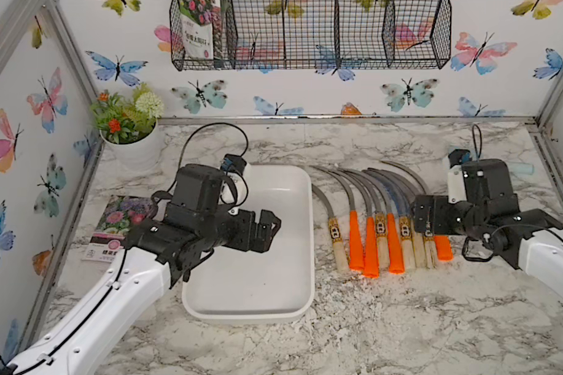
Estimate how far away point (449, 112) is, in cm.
127.4
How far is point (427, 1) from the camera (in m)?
0.963
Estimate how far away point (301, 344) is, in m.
0.868
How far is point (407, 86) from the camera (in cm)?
121.3
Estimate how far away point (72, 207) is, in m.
1.122
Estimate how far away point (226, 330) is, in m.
0.884
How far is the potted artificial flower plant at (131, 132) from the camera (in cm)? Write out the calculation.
Edges: (125, 94), (137, 171)
Real span ≈ 18.4 cm
Apparent span = √((137 - 125)² + (171 - 94)²) = 78 px
Focal length ≈ 460 px
Distance from the camera = focal length · real span / apparent span = 460 · 18.4 / 78 = 108.5 cm
